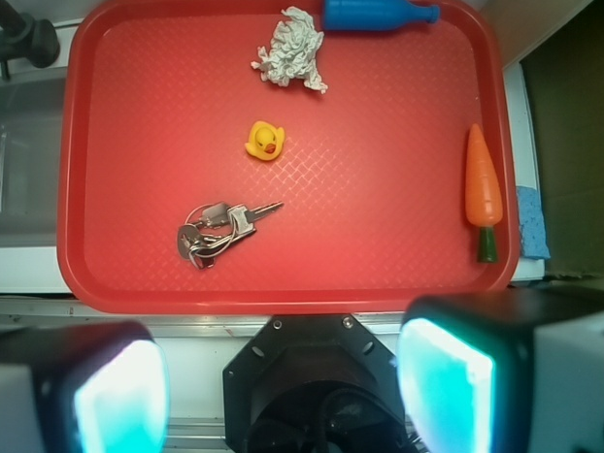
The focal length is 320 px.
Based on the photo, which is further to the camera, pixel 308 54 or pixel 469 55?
pixel 469 55

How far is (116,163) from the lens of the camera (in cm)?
28.0

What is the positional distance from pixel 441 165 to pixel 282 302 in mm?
193

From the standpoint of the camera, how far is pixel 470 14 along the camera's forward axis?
11.93 inches

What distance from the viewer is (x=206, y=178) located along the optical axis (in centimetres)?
28.4

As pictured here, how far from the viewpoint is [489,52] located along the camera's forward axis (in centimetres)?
30.0

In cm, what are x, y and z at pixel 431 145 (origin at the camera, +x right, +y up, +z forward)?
(12.2, 7.6, 30.2)

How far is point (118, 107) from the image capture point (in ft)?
0.93

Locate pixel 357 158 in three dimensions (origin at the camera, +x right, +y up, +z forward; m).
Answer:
(0.051, 0.062, 0.296)

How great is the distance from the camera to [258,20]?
0.30m

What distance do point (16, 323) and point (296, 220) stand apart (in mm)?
283

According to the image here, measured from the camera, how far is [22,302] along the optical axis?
10.62 inches

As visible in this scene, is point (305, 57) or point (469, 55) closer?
point (305, 57)

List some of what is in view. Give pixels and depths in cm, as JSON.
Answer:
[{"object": "blue bottle", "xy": [375, 10], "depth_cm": 28.4}, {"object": "orange toy carrot", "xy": [484, 186], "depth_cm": 28.0}, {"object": "red tray", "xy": [118, 274], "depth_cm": 27.2}, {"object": "yellow toy duck", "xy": [265, 140], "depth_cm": 27.6}, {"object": "white paper", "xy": [290, 49], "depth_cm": 26.4}]

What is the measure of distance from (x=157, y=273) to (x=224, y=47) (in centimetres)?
22.0

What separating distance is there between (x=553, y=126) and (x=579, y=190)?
0.07m

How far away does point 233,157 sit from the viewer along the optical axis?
0.29 m
